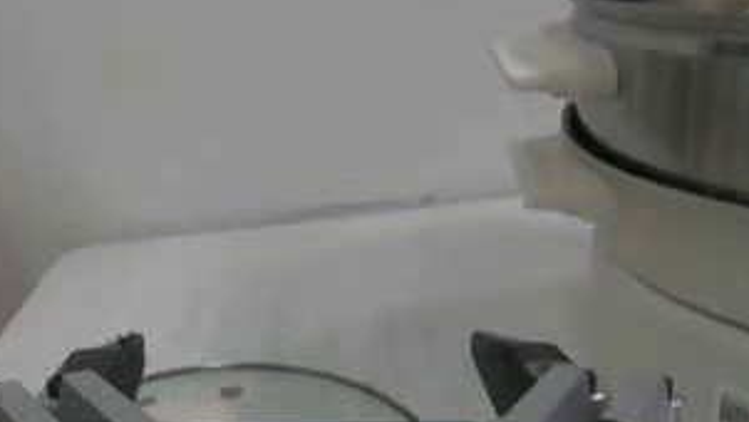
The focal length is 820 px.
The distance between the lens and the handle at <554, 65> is 36.2 cm.
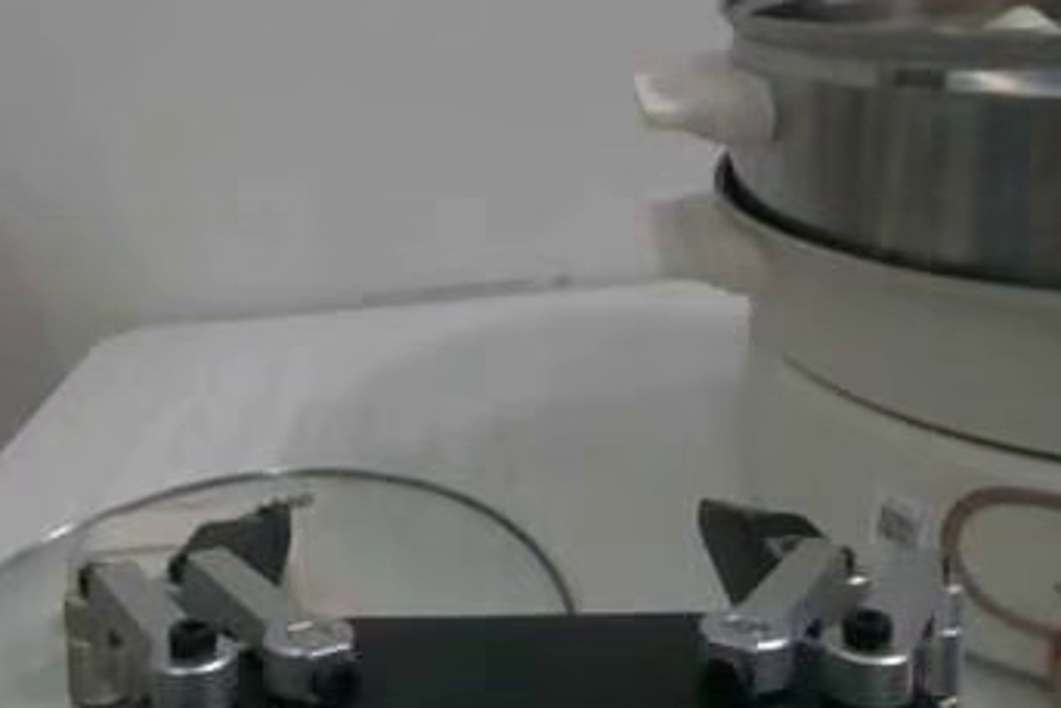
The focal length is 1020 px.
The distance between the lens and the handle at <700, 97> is 36.7 cm.
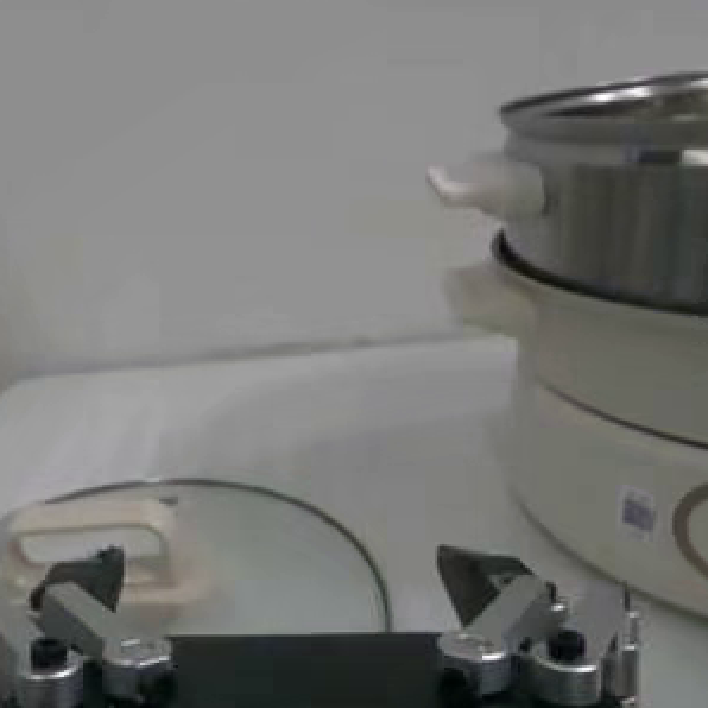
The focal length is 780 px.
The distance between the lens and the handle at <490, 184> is 35.8 cm.
